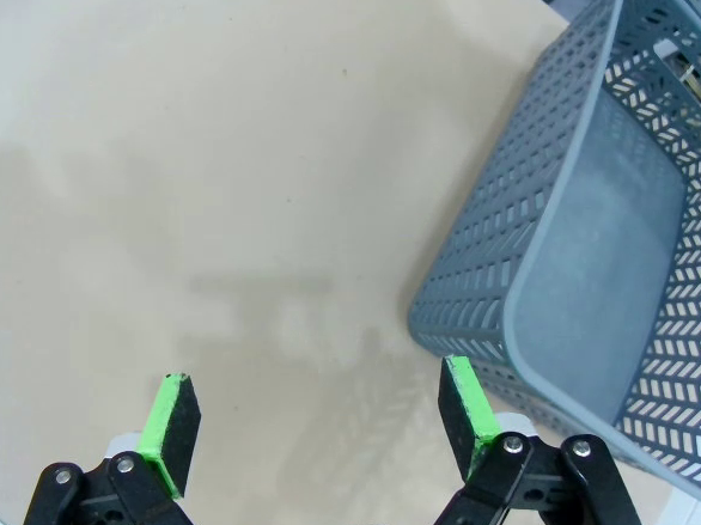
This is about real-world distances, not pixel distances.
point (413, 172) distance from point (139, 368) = 20.5cm.
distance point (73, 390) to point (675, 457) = 39.1cm.
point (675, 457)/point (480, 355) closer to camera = Point (480, 355).
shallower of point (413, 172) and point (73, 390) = Point (73, 390).
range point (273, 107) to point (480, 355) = 18.9cm.
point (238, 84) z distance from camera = 25.5cm.
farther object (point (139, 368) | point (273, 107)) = Point (273, 107).
